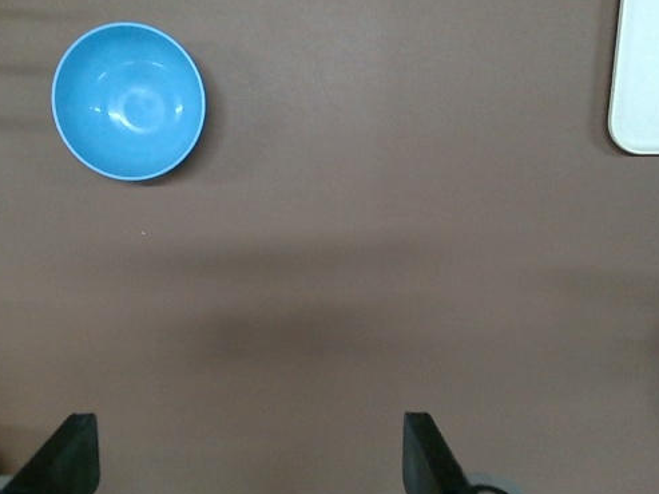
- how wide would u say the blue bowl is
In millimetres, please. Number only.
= 133
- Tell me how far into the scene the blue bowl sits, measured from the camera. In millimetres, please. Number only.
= 484
